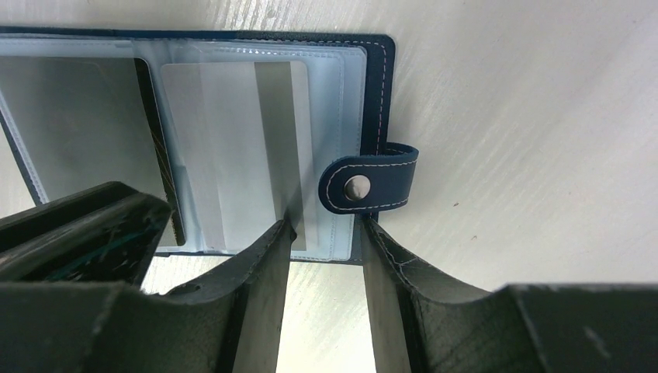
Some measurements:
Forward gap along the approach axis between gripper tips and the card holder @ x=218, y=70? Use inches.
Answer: 1.3
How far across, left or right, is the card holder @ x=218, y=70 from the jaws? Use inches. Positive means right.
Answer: -1.5
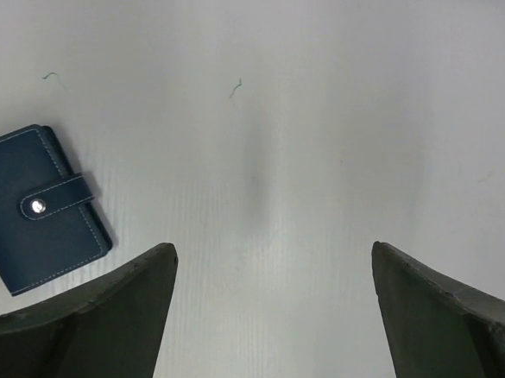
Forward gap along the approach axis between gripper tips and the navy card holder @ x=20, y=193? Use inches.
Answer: 3.5
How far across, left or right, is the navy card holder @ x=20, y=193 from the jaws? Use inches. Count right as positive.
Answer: -7.0
